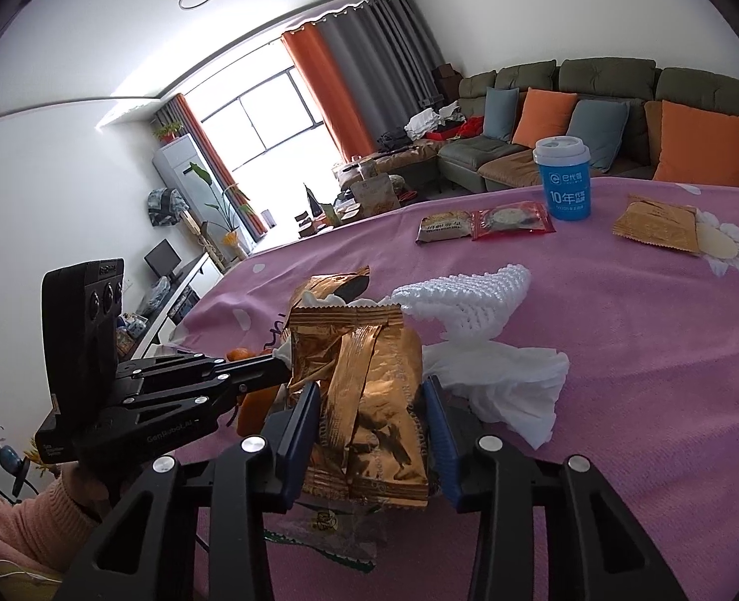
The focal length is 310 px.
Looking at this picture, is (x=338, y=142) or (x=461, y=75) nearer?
(x=461, y=75)

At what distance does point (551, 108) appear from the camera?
1143 mm

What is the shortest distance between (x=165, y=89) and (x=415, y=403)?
158.20 inches

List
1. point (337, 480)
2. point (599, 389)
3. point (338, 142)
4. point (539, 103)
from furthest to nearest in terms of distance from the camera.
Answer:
point (338, 142), point (539, 103), point (599, 389), point (337, 480)

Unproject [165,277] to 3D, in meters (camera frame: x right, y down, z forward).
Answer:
(-1.796, -0.223, 2.272)

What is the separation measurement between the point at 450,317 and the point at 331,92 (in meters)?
3.615

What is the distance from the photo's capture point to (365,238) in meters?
0.375

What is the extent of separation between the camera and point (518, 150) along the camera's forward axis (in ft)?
4.682

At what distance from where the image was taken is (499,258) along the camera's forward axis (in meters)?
0.240

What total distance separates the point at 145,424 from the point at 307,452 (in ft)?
0.257

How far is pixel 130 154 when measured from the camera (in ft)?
7.332

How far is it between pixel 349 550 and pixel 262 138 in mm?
4354

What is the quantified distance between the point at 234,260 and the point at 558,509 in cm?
353.7

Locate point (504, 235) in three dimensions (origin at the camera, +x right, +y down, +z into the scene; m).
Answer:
(0.125, -0.062, 0.263)

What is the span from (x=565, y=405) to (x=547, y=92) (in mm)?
1765

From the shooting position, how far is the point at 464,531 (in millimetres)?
101

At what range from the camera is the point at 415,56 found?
8.719ft

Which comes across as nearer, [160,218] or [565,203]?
[565,203]

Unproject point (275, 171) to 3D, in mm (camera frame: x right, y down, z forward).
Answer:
(-1319, -1825, 3920)

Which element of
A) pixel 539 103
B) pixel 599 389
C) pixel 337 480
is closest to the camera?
pixel 337 480

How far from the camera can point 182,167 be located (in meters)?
2.655

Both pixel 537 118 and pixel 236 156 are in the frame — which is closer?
pixel 537 118

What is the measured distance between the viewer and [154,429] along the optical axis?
100 millimetres
